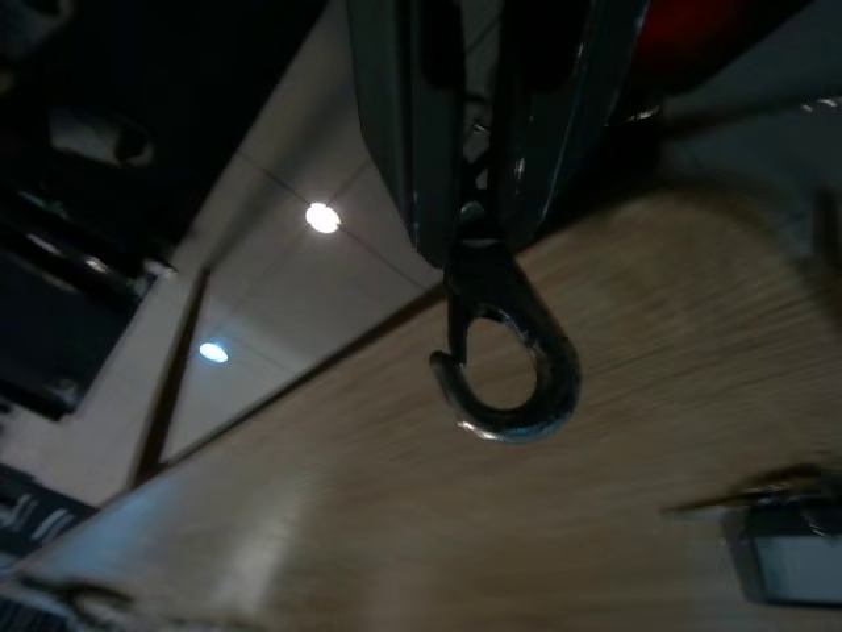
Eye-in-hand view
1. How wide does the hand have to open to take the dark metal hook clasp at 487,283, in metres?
The dark metal hook clasp at 487,283: about 0.02 metres.
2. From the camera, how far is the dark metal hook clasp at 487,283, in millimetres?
Around 91 millimetres.
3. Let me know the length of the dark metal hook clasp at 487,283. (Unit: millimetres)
Somewhere around 32 millimetres.
